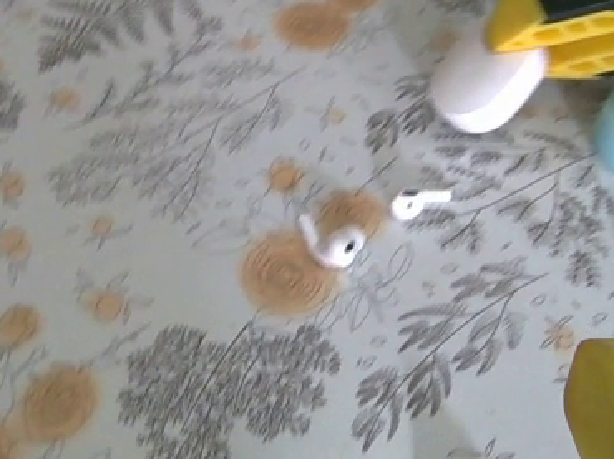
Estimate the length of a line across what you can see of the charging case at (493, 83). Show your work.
True size ≈ 4.4 cm
Endpoints: (449, 50), (522, 105)
Size in the image = sqrt((522 - 449)^2 + (105 - 50)^2) = 91 px
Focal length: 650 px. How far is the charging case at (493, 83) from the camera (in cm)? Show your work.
Depth = focal length * true size / size in the image = 650 * 4.4 / 91 = 31.4 cm
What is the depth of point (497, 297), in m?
0.268
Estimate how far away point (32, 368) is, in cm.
25.7
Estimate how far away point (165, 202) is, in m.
0.309
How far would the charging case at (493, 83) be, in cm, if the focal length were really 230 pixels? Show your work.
Depth = focal length * true size / size in the image = 230 * 4.4 / 91 = 11.1 cm
